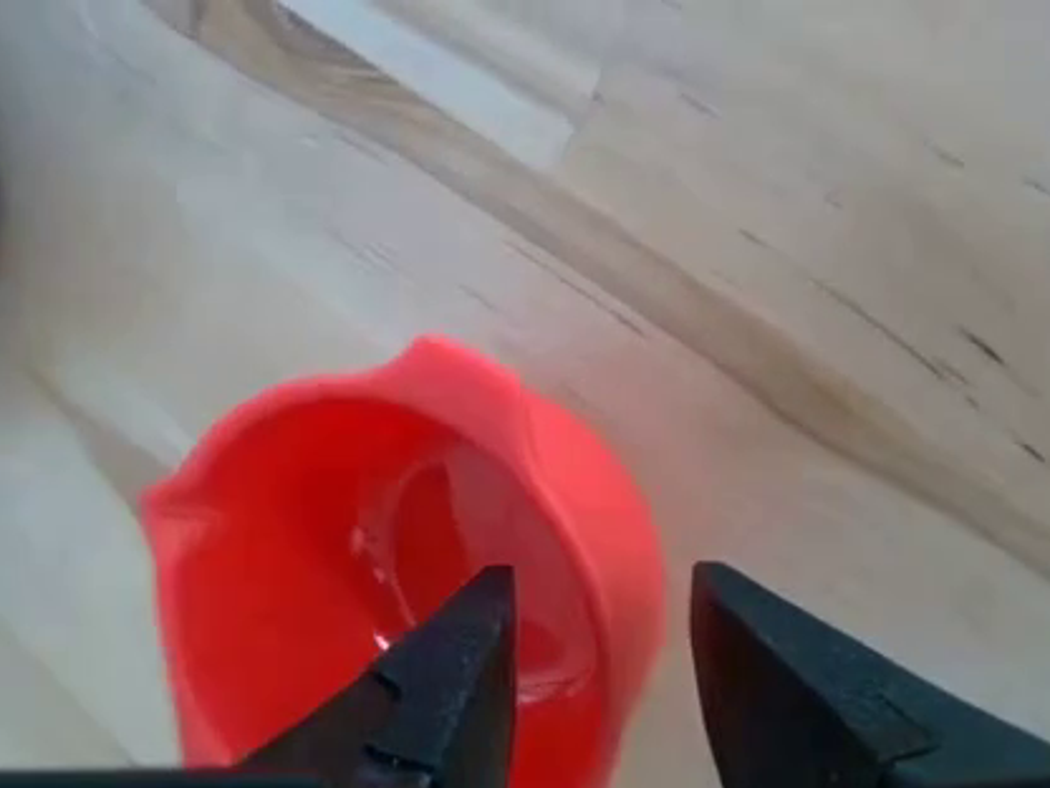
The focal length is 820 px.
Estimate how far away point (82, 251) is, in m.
0.185
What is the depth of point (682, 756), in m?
0.150
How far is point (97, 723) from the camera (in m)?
0.214
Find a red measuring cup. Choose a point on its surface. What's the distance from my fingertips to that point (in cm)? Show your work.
Where the fingertips would meet: pixel (615, 597), depth ≈ 10.9 cm
Red measuring cup: pixel (387, 478), depth ≈ 15.1 cm
Forward = object depth - fingertip depth = 15.1 - 10.9 = 4.2 cm
Right of the fingertips ≈ -3.8 cm
Down from the fingertips ≈ -1.5 cm
Total distance = sqrt(forward^2 + right^2 + down^2) = sqrt(4.2^2 + (-3.8)^2 + (-1.5)^2) = 5.9 cm
